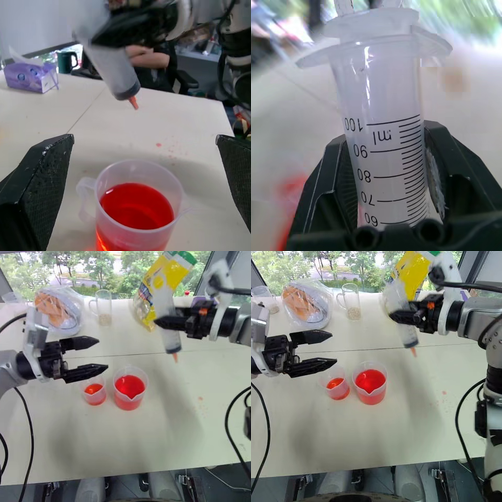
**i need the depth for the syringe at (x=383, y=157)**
7.5 centimetres

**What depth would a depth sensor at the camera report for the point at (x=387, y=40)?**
6.8 centimetres

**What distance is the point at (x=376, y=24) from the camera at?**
7.0 centimetres

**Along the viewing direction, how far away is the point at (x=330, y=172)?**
6.7 centimetres

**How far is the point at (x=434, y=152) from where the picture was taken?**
7.4 centimetres

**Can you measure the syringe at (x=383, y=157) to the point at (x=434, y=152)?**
1.8 centimetres

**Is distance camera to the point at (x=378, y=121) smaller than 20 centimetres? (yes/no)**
yes

